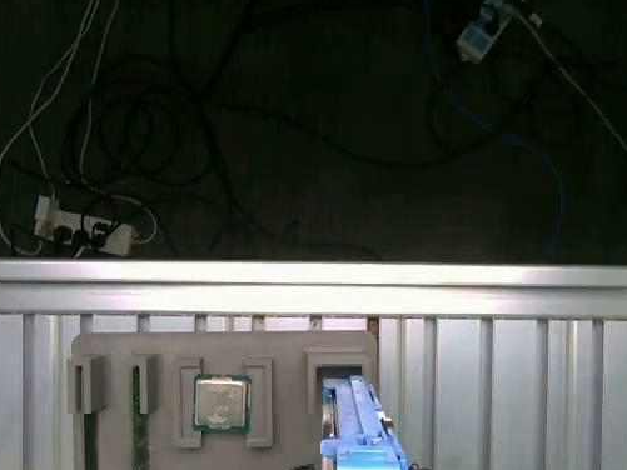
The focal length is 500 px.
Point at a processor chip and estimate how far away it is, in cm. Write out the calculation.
Position in the image: (219, 394)
Endpoints: (222, 375), (222, 430)
Span in the image = 430 - 375 = 55 px
True span ≈ 3.6 cm
Depth = focal length · true span / span in the image = 500 · 3.6 / 55 = 32.7 cm
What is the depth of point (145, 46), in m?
1.161
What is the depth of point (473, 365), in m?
0.345
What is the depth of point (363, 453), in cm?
13.7
